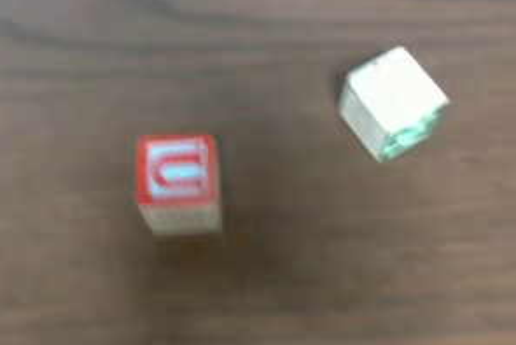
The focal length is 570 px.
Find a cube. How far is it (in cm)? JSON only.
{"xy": [177, 158], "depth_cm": 22.4}
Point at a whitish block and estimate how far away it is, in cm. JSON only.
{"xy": [394, 104], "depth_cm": 23.6}
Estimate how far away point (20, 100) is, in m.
0.27
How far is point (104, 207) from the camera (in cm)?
25.1
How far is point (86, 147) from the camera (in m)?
0.26
